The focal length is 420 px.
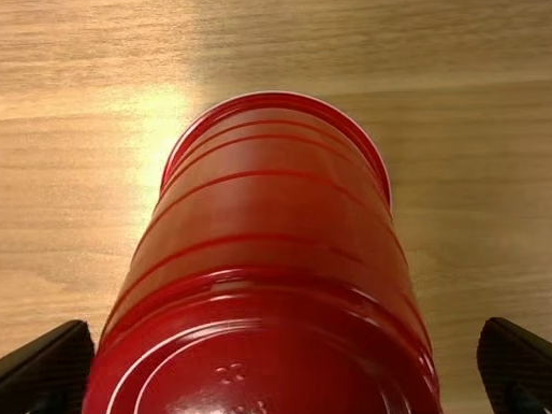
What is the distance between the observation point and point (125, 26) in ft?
0.495

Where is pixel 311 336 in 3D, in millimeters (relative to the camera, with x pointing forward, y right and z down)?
(64, 6, 20)

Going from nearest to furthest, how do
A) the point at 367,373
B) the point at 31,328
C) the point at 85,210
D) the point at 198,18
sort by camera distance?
the point at 367,373
the point at 198,18
the point at 85,210
the point at 31,328

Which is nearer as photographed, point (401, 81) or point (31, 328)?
point (401, 81)

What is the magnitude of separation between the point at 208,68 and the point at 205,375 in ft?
0.391

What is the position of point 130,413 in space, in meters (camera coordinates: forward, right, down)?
(0.070, -0.024, 0.034)

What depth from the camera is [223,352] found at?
0.215ft

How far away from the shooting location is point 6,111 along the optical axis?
0.162 meters

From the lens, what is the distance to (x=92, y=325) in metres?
0.198

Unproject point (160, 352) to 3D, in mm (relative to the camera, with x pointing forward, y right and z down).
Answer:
(66, -18, 22)

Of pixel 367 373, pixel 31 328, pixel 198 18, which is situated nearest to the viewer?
pixel 367 373

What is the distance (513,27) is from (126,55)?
142mm

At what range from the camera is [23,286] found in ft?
0.626

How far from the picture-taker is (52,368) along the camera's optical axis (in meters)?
0.070

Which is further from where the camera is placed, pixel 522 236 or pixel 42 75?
pixel 522 236

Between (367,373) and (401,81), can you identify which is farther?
(401,81)

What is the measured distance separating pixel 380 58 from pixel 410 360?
119mm

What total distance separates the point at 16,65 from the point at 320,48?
11.3 centimetres

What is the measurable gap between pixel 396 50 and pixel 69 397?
0.476 ft

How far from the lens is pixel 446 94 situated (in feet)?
0.519

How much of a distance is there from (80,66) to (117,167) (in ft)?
0.132

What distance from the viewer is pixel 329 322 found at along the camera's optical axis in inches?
2.51

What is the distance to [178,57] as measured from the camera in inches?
6.08
